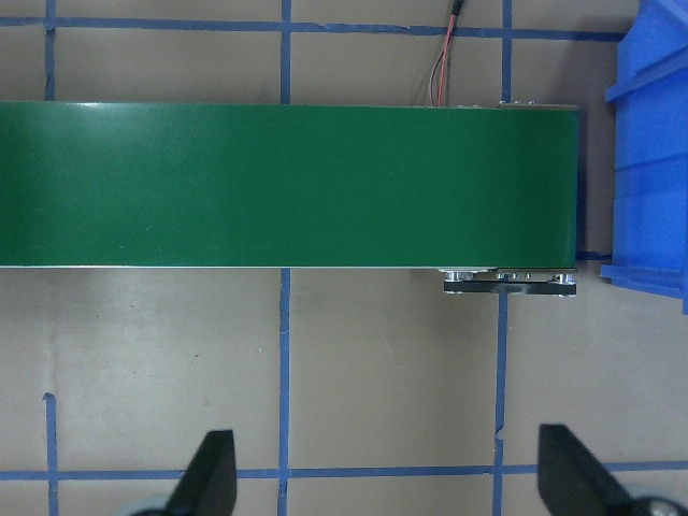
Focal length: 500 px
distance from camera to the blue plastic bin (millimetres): 479
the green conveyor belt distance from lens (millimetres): 455
